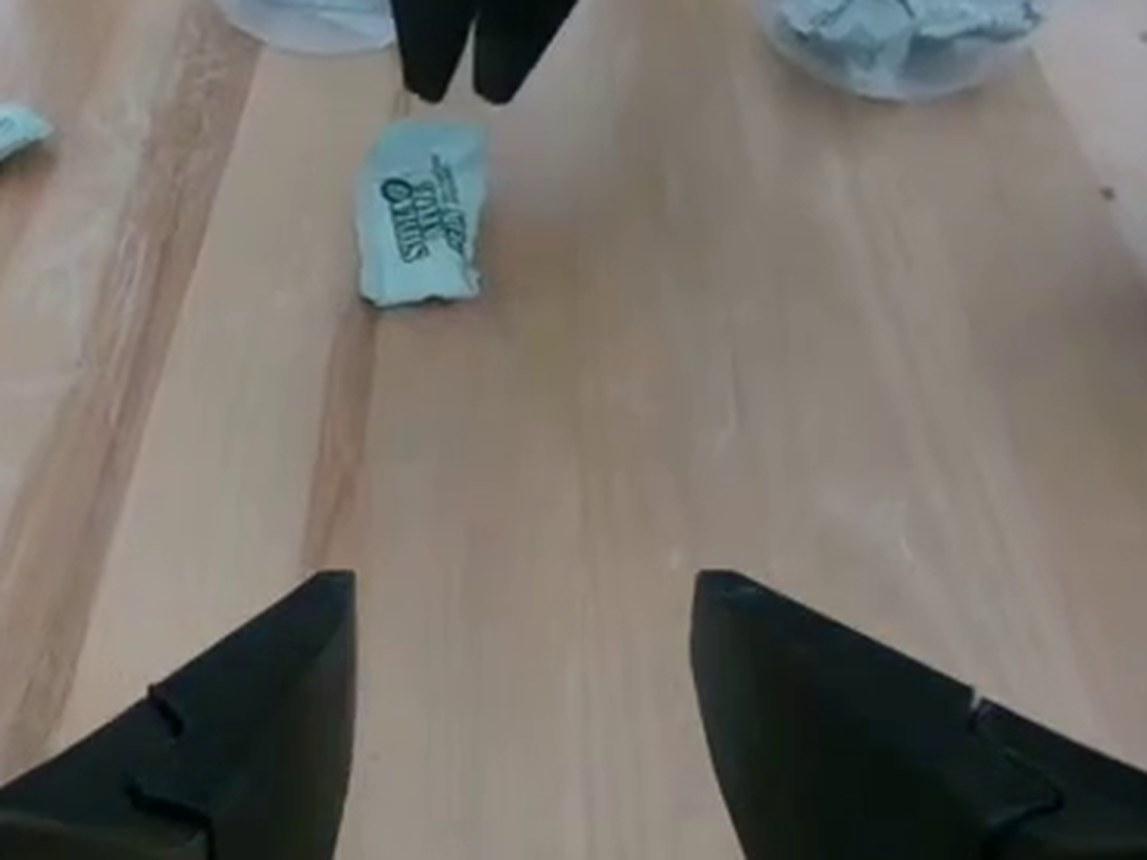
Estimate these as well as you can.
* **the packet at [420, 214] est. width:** 3.1 centimetres
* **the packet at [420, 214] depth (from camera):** 25.4 centimetres
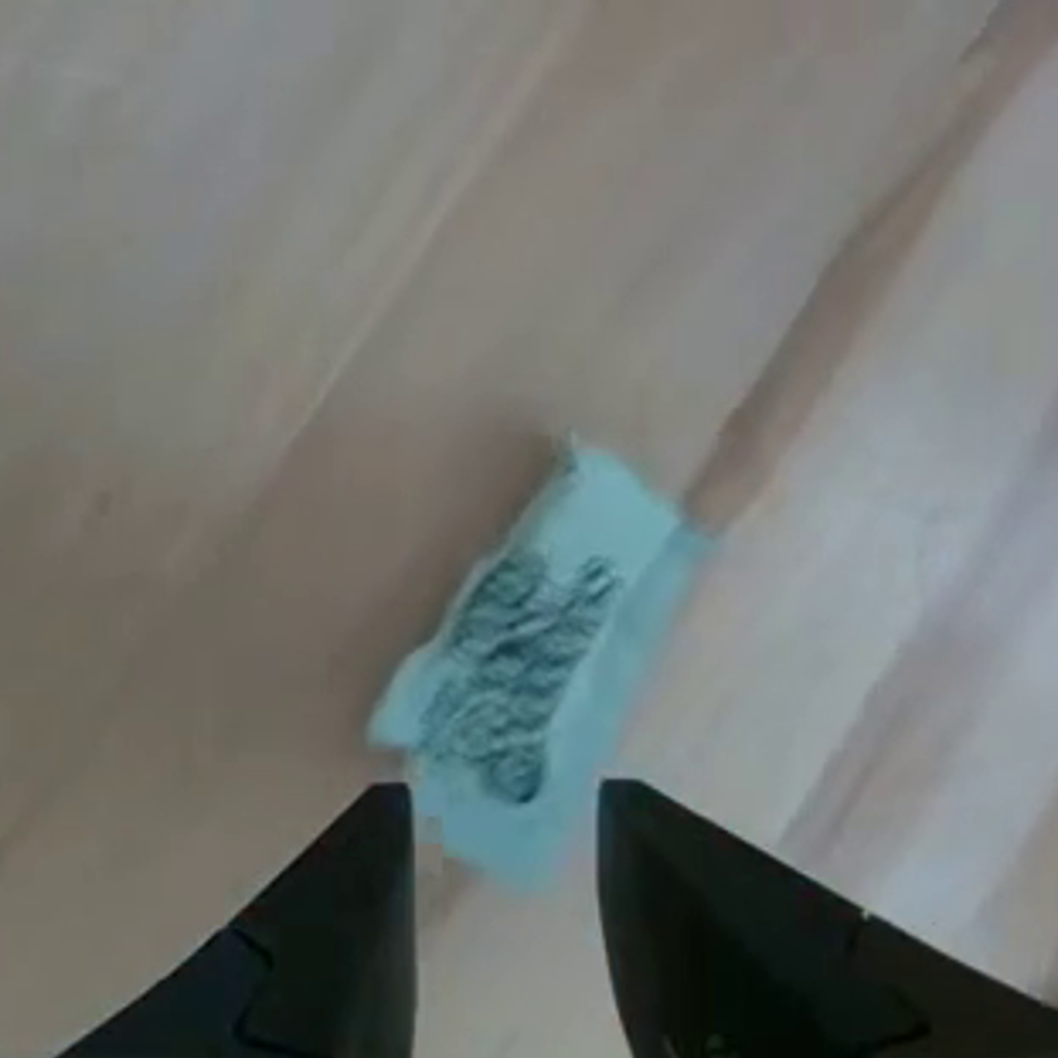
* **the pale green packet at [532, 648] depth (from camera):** 12.9 centimetres
